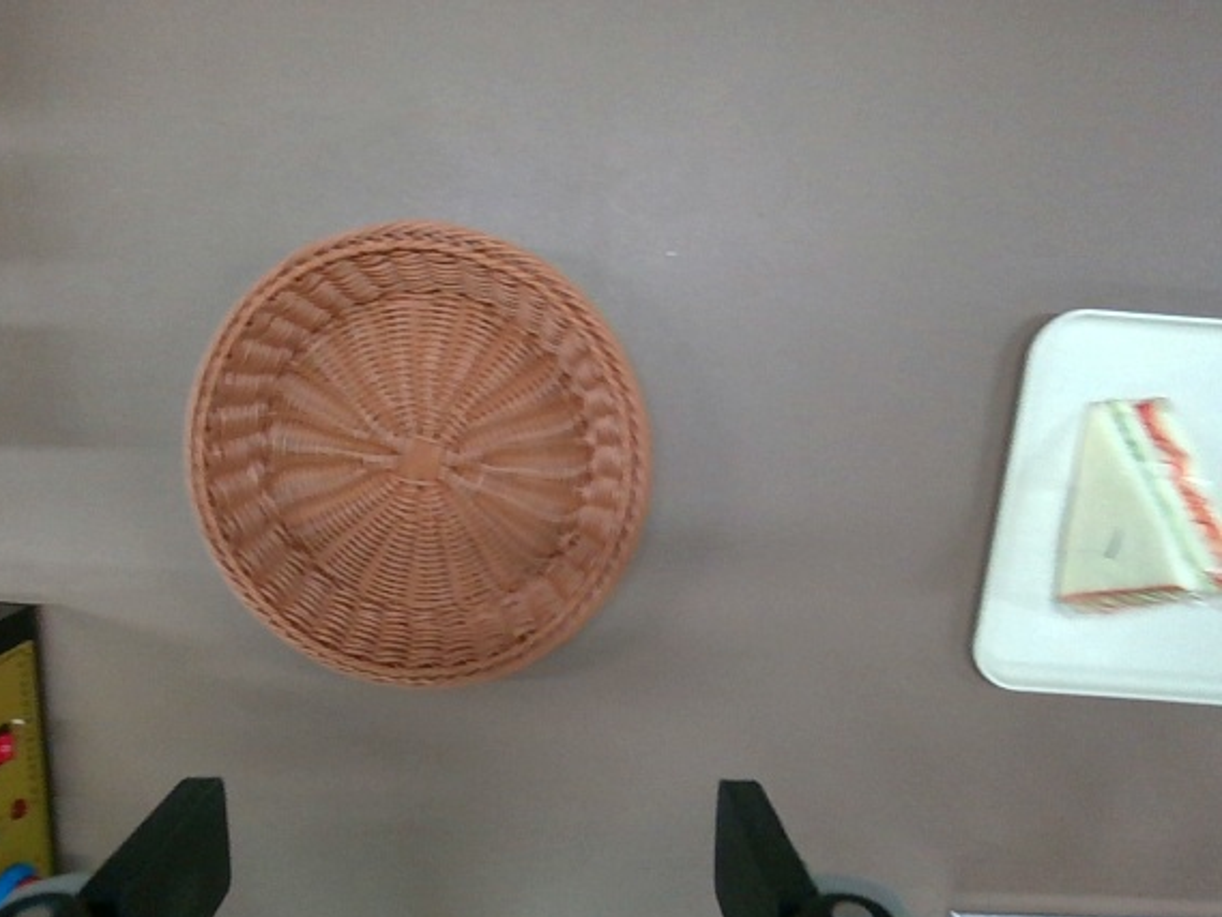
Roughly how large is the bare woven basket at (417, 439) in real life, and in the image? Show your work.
True size ≈ 29.0 cm
Edge pixels: (419, 224), (419, 686)
Size in the image = 686 − 224 = 462 px
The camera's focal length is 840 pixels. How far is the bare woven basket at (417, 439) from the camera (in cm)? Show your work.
Distance from the camera = focal length × true size / size in the image = 840 × 29.0 / 462 = 52.7 cm
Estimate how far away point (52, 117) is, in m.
0.536
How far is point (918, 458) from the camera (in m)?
0.572
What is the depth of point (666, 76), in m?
0.525
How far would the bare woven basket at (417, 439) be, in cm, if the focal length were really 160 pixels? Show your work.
Distance from the camera = focal length × true size / size in the image = 160 × 29.0 / 462 = 10.0 cm
